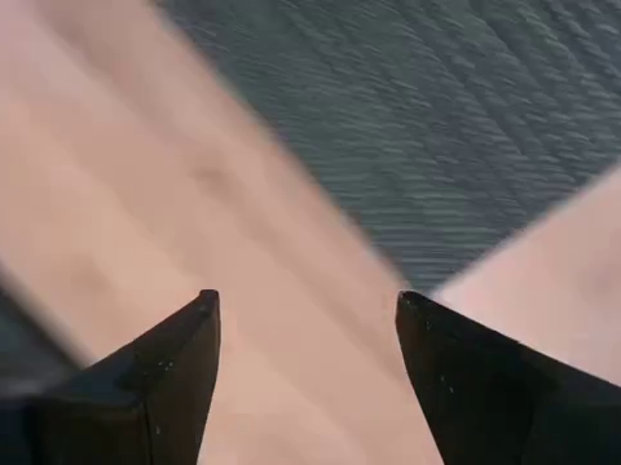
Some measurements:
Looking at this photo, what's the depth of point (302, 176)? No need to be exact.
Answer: 20 cm.
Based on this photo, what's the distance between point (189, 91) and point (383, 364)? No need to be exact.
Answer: 17 cm.
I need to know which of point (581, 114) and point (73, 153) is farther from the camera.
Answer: Point (73, 153).
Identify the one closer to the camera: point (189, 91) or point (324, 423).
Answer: Point (189, 91).
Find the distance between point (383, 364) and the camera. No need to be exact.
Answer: 22 cm.
